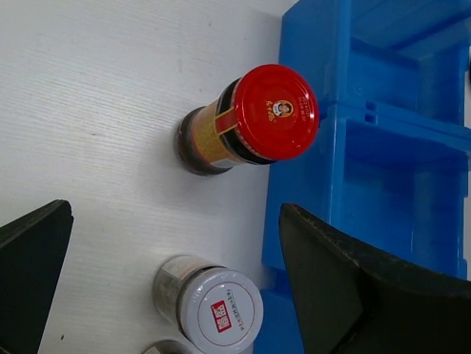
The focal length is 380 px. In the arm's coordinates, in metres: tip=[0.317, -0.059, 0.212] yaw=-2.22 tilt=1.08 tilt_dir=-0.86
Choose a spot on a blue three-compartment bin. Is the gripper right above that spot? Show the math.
Blue three-compartment bin: pixel (432, 175)
Spot straight below the gripper: (100, 219)
Gap right in the image: about 0.380 m
Gap up in the image: about 0.057 m
Image right, in the arm's axes = (cos(yaw), sin(yaw)) = (cos(-2.22), sin(-2.22)) = (-0.605, -0.797)
Image up, in the arm's axes = (-sin(yaw), cos(yaw)) = (0.797, -0.605)
Move = gap right * image right + gap up * image up = 0.380 * (-0.605, -0.797) + 0.057 * (0.797, -0.605) = (-0.184, -0.337) m
Target = tip + move = (0.317, -0.059) + (-0.184, -0.337) = (0.133, -0.396) m
Length of the move = sqrt((-0.184)^2 + (-0.337)^2) = 0.384 m
Lined up (within 0.02 m)? 0.384 >= 0.02, so no
